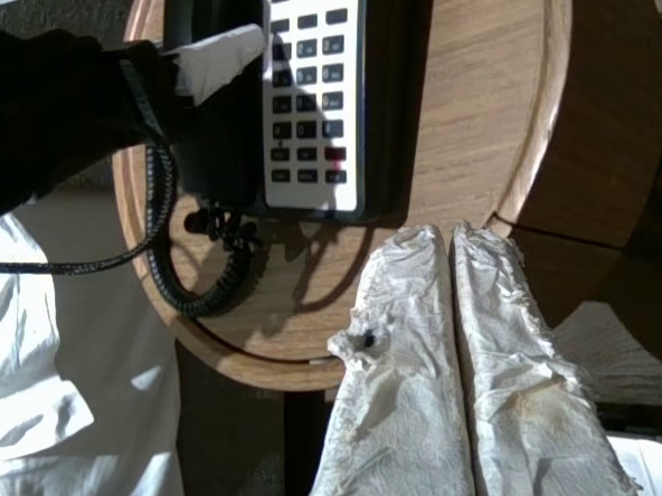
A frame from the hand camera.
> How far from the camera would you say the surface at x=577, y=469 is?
About 7.9 centimeters.
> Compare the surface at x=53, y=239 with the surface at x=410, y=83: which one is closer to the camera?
The surface at x=410, y=83.
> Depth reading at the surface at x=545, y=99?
About 33.9 centimeters.
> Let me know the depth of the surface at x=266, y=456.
About 108.5 centimeters.
